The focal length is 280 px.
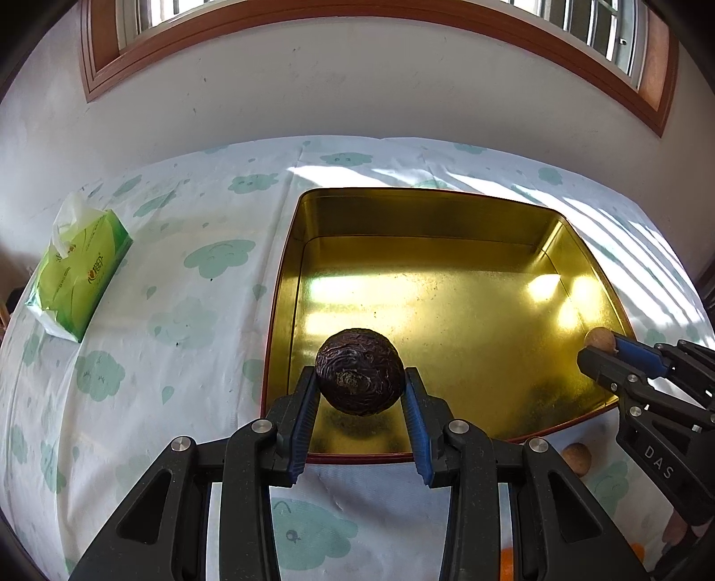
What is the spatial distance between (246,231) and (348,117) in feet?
1.22

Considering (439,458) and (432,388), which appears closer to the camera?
(439,458)

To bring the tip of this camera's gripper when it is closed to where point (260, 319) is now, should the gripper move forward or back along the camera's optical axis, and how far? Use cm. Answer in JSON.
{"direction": "forward", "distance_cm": 5.1}

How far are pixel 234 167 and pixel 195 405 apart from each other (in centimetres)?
31.6

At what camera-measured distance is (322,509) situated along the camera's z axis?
0.11 m

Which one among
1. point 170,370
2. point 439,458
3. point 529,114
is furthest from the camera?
point 529,114

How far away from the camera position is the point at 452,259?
219 millimetres

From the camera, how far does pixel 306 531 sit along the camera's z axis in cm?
10.5

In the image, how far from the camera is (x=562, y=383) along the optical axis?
0.15 meters

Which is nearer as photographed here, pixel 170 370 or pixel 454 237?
pixel 170 370

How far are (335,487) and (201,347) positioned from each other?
4.95 inches

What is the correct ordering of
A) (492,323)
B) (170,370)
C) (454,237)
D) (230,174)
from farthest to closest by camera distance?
(230,174) > (454,237) > (492,323) > (170,370)

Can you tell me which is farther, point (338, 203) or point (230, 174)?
point (230, 174)

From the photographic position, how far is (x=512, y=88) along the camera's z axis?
364 mm

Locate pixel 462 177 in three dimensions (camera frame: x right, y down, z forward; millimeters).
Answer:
(133, -161, 313)

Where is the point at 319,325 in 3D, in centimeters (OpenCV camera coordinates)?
(-2.7, 1.5, 18.0)

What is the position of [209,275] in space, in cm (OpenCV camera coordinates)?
(-12.6, -2.2, 20.5)

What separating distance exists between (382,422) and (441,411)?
7.1cm

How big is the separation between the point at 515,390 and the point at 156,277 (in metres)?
0.31

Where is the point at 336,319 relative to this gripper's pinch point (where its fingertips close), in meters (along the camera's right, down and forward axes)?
(-0.015, -0.023, 0.053)

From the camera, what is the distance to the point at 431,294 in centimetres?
19.8

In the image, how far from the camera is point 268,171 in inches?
12.07

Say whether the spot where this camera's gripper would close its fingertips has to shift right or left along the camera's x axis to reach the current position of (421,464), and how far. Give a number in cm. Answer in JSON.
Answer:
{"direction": "right", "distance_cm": 1.9}

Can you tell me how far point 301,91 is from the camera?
401 mm

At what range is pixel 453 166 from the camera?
330 mm

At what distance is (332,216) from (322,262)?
3.7 centimetres

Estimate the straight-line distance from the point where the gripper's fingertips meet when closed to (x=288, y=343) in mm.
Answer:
53
